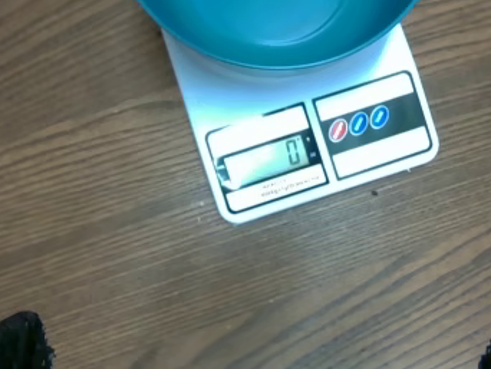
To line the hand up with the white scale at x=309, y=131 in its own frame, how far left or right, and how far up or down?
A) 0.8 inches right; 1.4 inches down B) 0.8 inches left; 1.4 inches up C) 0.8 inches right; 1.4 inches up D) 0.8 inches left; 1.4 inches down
A)
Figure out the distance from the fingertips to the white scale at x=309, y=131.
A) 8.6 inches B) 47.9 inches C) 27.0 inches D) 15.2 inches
A)
